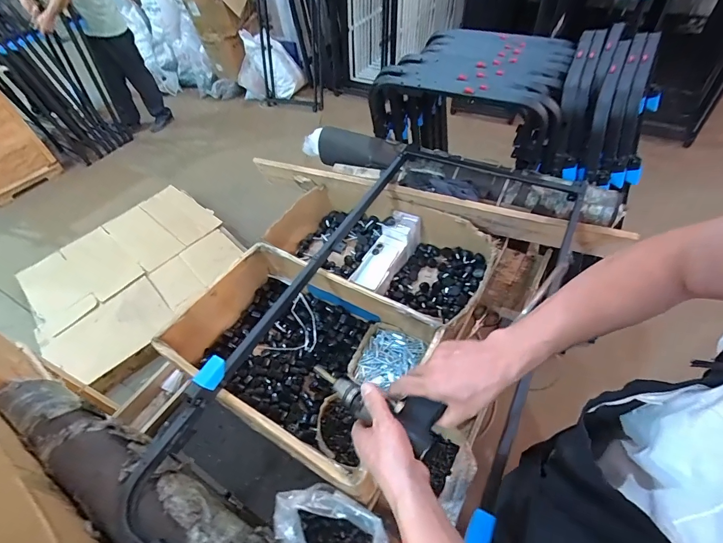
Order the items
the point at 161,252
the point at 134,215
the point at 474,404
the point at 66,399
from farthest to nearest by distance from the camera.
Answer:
the point at 134,215 > the point at 161,252 > the point at 66,399 > the point at 474,404

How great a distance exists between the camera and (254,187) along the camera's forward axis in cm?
206.5

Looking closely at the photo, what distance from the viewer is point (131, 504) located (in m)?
0.532

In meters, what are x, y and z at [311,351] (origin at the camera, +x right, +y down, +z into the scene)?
(-0.121, 0.191, 0.879)

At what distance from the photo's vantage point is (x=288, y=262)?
91.6cm

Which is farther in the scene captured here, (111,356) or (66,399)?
(111,356)

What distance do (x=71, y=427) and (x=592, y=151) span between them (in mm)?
1310

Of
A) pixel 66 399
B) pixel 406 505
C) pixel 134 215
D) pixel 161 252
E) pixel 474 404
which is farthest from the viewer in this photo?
pixel 134 215

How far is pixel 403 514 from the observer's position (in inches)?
15.17

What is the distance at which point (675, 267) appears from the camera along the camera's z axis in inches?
16.02

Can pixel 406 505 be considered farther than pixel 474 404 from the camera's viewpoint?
No

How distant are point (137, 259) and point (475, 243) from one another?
178.7 centimetres

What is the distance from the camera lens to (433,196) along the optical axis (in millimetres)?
1000

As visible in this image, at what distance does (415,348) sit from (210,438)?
1.618ft

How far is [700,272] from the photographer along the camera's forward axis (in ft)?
1.315

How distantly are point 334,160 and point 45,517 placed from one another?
1.085m

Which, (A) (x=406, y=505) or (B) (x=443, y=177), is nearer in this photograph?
(A) (x=406, y=505)

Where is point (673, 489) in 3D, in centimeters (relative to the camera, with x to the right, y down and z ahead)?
(24.1, 16.8, 28.4)

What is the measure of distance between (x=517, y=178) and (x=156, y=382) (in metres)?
1.053

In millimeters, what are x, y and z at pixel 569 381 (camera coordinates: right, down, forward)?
(524, 277, 925)

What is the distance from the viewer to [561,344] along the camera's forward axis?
0.445 m

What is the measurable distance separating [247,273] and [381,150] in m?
0.553

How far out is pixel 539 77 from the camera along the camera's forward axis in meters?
0.958
